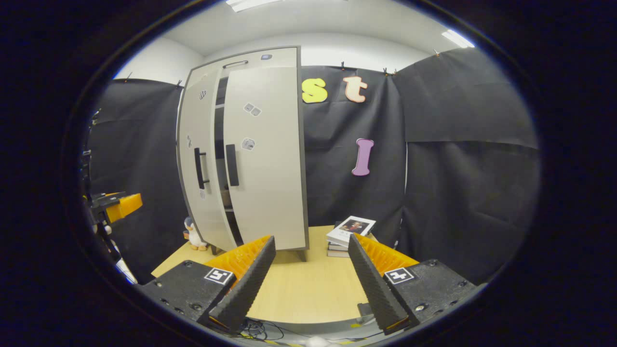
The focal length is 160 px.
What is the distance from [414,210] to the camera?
2.931 ft

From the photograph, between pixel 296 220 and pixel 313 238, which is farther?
pixel 313 238

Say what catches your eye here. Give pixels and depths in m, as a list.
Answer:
- wooden table (308, 284): 0.450 m
- small penguin toy (194, 235): 0.586 m

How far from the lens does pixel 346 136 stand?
101.8 cm

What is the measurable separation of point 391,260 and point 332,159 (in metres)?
0.980

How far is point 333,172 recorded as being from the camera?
3.444 feet

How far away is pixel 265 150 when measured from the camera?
1.562 feet

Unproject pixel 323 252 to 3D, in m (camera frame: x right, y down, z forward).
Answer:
(0.068, 0.418, 0.670)

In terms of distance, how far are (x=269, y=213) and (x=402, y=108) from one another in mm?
1183

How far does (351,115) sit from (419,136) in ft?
1.665

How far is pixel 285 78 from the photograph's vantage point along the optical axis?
434 millimetres

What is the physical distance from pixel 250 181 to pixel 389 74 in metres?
1.388

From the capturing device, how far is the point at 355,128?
100.6cm

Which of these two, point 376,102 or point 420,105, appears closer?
point 420,105

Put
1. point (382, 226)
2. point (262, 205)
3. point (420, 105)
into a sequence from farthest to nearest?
point (382, 226), point (420, 105), point (262, 205)

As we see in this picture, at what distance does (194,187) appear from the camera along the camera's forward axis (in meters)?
0.439

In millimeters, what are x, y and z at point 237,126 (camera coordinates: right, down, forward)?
(-236, -187, 441)

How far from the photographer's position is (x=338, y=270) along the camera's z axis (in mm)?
527
